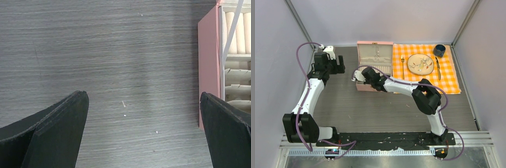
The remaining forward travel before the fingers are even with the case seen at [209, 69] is 10.9 cm.
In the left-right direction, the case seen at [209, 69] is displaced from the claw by 8.9 cm right.
